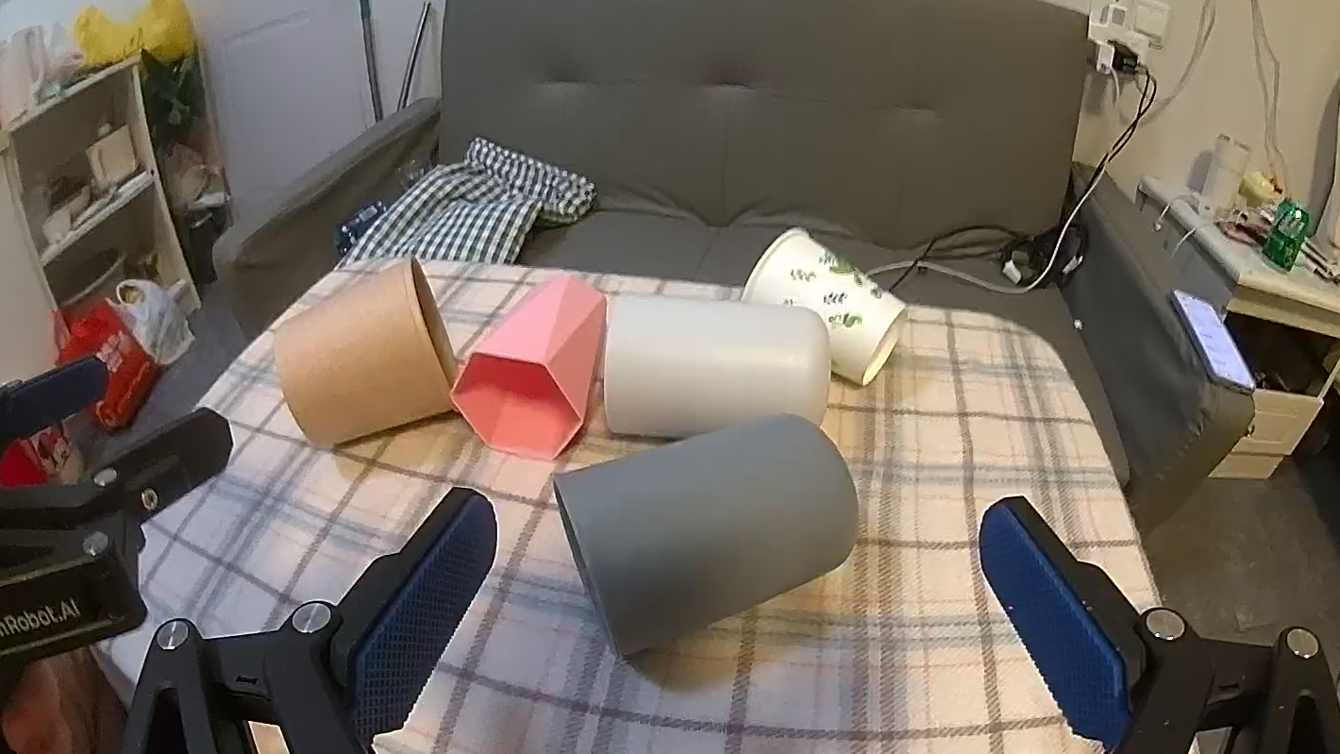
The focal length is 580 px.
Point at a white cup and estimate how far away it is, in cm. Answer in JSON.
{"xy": [711, 370], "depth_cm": 25.5}
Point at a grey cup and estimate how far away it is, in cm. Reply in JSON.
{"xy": [711, 531], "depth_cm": 17.9}
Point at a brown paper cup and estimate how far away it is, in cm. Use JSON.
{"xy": [363, 352], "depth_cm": 23.5}
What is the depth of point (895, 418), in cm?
31.4
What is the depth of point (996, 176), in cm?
84.7
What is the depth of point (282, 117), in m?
1.17
